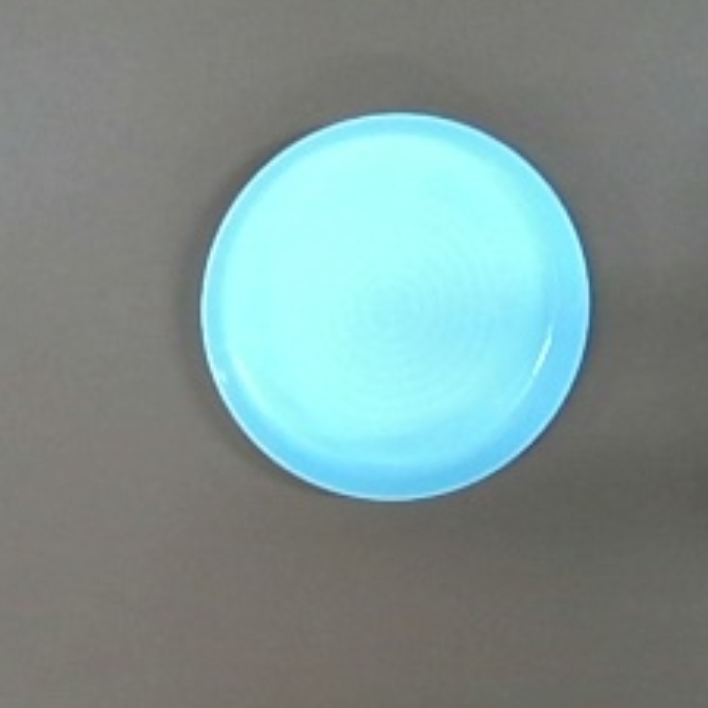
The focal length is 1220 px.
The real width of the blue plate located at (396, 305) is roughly 18.7 centimeters.
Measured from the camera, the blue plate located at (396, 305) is 59.7 centimeters away.
